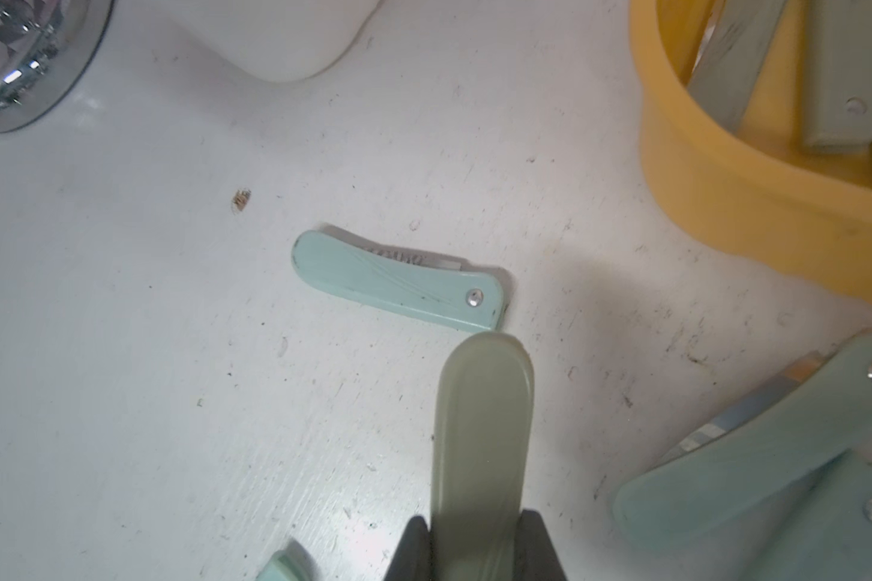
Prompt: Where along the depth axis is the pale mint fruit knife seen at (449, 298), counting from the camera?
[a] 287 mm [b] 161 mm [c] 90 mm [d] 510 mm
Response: [b] 161 mm

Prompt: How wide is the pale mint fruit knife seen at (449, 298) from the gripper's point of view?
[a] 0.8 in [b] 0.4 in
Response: [a] 0.8 in

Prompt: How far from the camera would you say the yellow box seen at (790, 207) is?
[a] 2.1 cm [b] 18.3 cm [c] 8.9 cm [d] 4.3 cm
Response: [c] 8.9 cm

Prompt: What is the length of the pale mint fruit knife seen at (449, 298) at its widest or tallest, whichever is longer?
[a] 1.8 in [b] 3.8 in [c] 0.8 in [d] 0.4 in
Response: [b] 3.8 in

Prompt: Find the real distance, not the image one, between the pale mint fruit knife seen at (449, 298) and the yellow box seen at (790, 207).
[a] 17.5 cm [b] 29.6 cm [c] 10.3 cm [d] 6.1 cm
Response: [c] 10.3 cm

